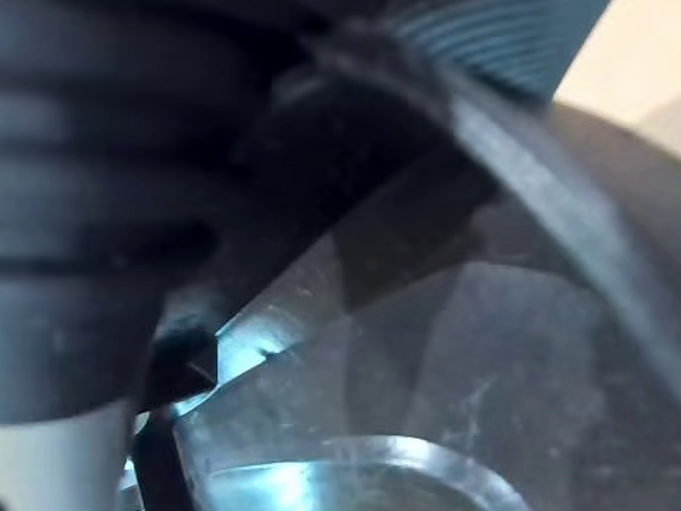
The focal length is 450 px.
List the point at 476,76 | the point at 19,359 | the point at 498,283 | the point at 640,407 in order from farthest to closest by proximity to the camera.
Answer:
the point at 498,283 → the point at 640,407 → the point at 476,76 → the point at 19,359

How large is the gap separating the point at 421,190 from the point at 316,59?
5.7cm

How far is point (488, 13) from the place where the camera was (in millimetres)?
71

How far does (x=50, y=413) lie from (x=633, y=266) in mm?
108

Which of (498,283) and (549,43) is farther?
(498,283)

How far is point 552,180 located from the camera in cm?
8.4

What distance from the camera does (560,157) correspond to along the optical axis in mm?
84

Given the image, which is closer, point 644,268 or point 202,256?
point 202,256

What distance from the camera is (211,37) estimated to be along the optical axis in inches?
2.09

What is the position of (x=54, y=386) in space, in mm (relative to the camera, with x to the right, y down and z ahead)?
(-42, 19, 63)

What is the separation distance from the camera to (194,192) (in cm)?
6.4

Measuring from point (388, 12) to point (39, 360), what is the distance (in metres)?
0.068

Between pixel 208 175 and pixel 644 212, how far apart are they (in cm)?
8.0

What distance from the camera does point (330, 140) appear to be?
0.080 metres

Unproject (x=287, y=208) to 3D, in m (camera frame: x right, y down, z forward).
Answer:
(-0.010, -0.009, 0.086)

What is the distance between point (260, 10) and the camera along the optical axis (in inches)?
2.13

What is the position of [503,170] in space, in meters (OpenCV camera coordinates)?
(0.031, -0.016, 0.086)

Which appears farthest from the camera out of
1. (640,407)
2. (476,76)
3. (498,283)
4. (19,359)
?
(498,283)

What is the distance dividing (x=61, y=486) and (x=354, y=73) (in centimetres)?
8.3

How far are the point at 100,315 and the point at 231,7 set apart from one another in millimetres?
41

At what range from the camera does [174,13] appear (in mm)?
49

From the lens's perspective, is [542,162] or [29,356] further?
[542,162]

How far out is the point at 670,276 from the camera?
0.291 ft
